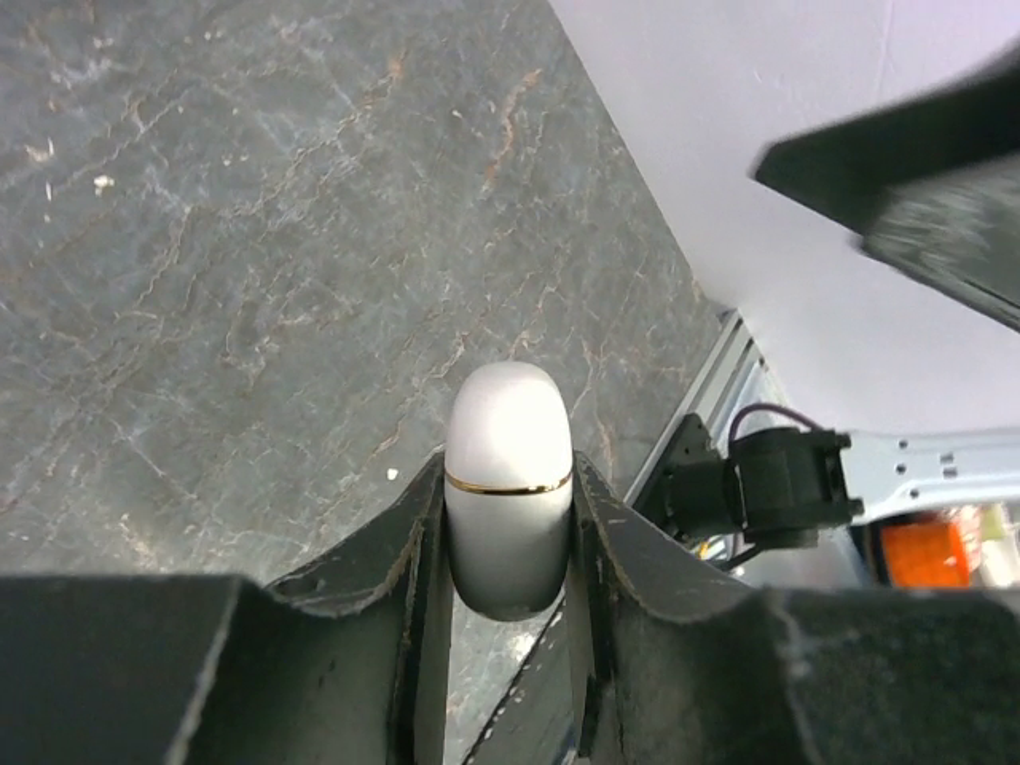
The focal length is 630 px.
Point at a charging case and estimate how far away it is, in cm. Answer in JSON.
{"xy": [507, 427], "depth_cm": 10.8}
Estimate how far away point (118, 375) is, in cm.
27.4
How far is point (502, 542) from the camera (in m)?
0.105
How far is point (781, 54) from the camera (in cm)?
58.6
